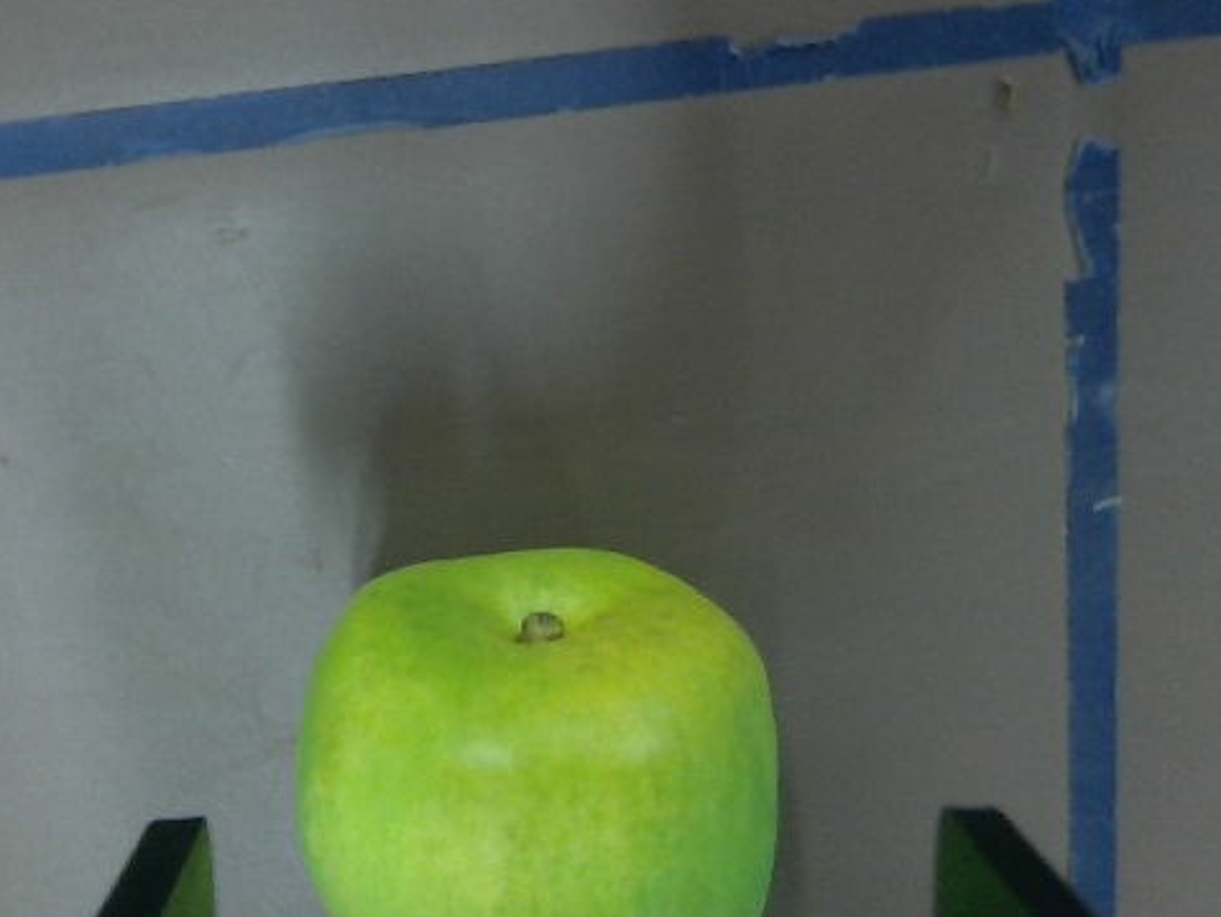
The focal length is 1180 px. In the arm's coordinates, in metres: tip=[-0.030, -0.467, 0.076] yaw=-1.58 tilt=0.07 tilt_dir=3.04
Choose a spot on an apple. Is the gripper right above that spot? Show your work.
Apple: pixel (537, 808)
Going straight down, the gripper lands at: (560, 793)
Offset right in the picture ≈ -0.004 m
Offset up in the picture ≈ -0.002 m
Picture right, in the arm's axes = (cos(yaw), sin(yaw)) = (cos(-1.58), sin(-1.58)) = (-0.009, -1.000)
Picture up, in the arm's axes = (-sin(yaw), cos(yaw)) = (1.000, -0.009)
Move = offset right × picture right + offset up × picture up = -0.004 × (-0.009, -1.000) + (-0.002) × (1.000, -0.009) = (-0.002, 0.004) m
New position = tip + move = (-0.030, -0.467) + (-0.002, 0.004) = (-0.032, -0.463) m
Length of the move = √((-0.002)² + 0.004²) = 0.004 m
Lined up (within 0.02 m)? 0.004 < 0.02, so yes
